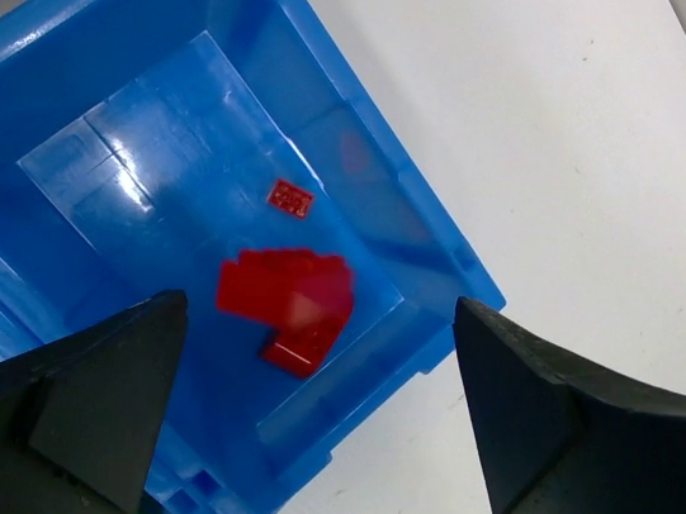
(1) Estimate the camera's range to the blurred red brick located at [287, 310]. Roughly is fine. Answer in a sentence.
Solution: The picture puts the blurred red brick located at [287, 310] at a depth of 28 centimetres.
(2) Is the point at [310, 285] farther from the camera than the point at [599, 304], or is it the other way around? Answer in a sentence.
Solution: Of the two, the point at [310, 285] and the point at [599, 304], the farther is the point at [599, 304].
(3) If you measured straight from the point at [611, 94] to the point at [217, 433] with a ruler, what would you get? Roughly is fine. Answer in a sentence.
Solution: The segment joining the point at [611, 94] and the point at [217, 433] has a length of 35 centimetres.
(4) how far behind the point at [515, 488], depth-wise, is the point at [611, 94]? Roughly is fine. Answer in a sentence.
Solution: Seen from the camera, the point at [611, 94] lies further off than the point at [515, 488] by about 27 centimetres.
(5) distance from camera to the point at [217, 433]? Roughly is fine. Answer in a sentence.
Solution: The point at [217, 433] appears at a camera distance of 24 centimetres.
